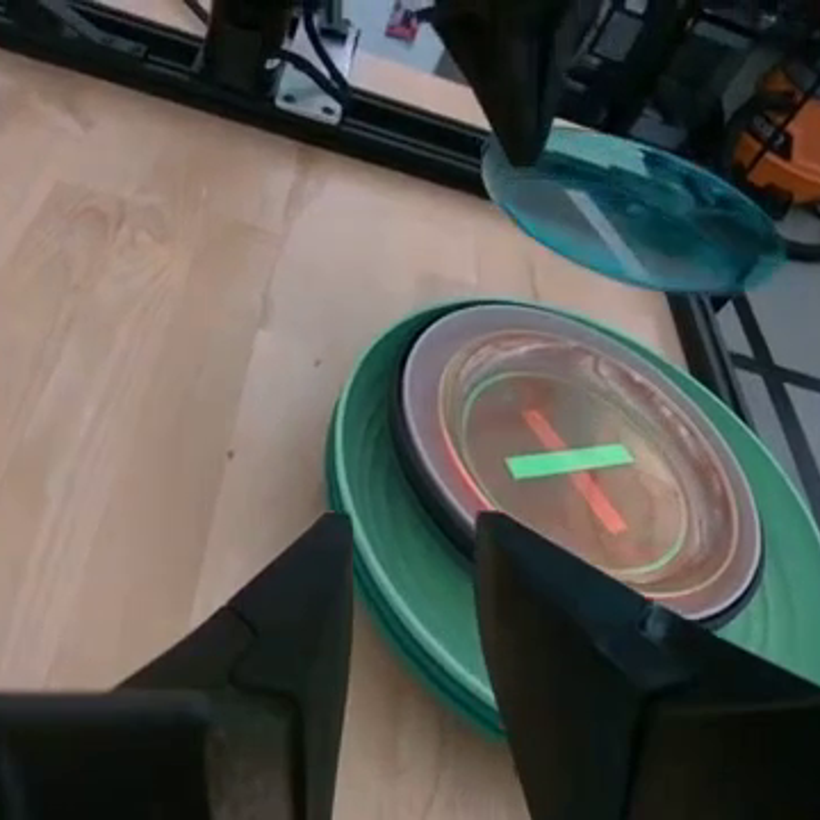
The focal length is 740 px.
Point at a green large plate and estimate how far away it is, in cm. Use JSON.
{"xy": [413, 577], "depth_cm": 29.4}
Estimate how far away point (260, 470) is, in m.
0.363
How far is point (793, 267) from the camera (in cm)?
252.3
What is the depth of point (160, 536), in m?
0.326
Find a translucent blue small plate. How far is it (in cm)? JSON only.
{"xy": [625, 208], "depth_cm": 32.8}
